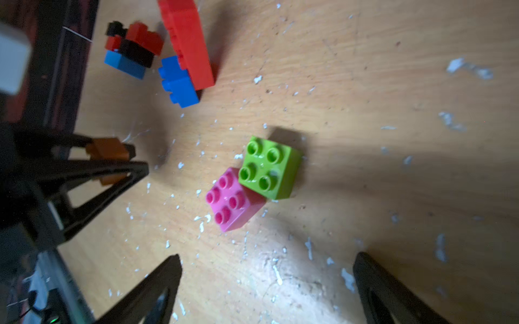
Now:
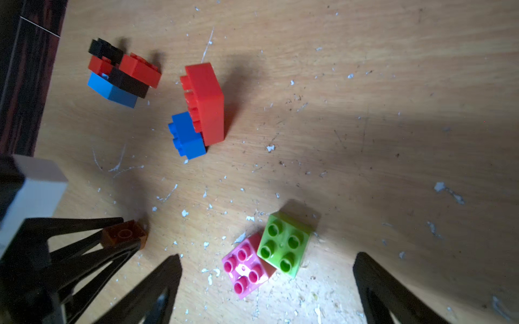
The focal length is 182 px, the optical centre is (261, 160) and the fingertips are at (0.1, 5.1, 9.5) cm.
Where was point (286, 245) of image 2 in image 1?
[266, 163]
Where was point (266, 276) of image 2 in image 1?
[249, 204]
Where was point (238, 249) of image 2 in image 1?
[220, 177]
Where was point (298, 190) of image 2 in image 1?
[285, 114]
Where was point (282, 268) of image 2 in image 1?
[260, 186]
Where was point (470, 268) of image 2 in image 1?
[506, 159]
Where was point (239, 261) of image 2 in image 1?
[220, 189]
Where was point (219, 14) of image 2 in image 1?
out of view
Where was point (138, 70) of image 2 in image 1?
[140, 34]
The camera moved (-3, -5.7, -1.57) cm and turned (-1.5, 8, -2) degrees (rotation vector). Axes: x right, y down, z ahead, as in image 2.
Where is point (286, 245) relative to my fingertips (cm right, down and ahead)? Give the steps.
Match in image 1: (266, 163)
Lens distortion: small
Without the rotation = (266, 163) rotated by (1.5, -8, 2) degrees = (240, 158)
Parallax in y = 158 - 245 = -87 px
Pixels from centre = 158 - 160 = -2 px
Depth = (focal length × move down - pixels from centre × move ahead) / parallax = (182 × (-5.7) - (-2) × (-1.57)) / (-87) = (-1037.4 - 3.14) / (-87) = -1040.54 / (-87) = 12.0 cm
Right of the camera ≈ 1.7 cm
Down from the camera ≈ 5.3 cm
From the fingertips = (right, down, depth) - fingertips = (1.7, 5.3, 12.0) - (0.1, 5.1, 9.5) = (1.6, 0.2, 2.5) cm
If I closed now, would that point be between the fingertips? no
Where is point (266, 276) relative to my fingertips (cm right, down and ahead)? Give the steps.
Match in image 1: (249, 204)
Lens distortion: small
Without the rotation = (249, 204) rotated by (1.5, -8, 2) degrees = (222, 199)
Parallax in y = 199 - 276 = -77 px
Pixels from centre = 199 - 160 = 39 px
Depth = (focal length × move down - pixels from centre × move ahead) / parallax = (182 × (-5.7) - 39 × (-1.57)) / (-77) = (-1037.4 - (-61.23)) / (-77) = -976.17 / (-77) = 12.7 cm
Right of the camera ≈ 0.3 cm
Down from the camera ≈ 7.6 cm
From the fingertips = (right, down, depth) - fingertips = (0.3, 7.6, 12.7) - (0.1, 5.1, 9.5) = (0.2, 2.5, 3.2) cm
If I closed now, would that point be between the fingertips? no
